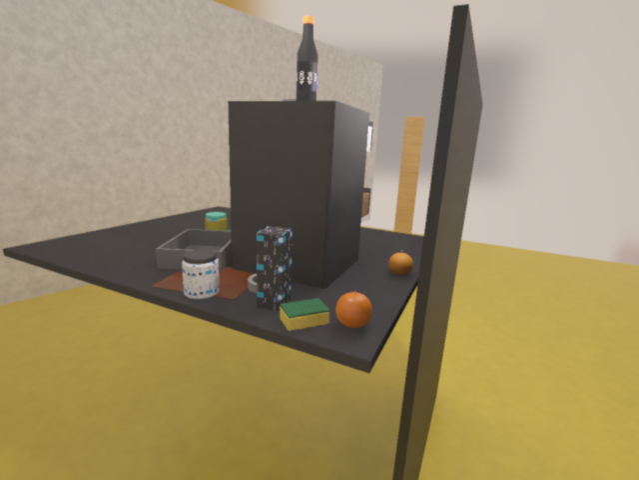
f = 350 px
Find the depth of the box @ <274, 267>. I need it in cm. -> 83
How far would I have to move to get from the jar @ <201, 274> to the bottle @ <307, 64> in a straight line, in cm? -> 64
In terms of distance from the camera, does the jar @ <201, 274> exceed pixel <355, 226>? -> No
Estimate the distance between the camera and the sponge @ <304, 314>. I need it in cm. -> 77
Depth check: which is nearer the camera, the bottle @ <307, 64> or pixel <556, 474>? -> bottle @ <307, 64>
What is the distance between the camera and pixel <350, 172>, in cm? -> 104
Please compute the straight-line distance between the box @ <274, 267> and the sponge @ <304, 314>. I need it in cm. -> 14
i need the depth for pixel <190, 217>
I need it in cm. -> 182
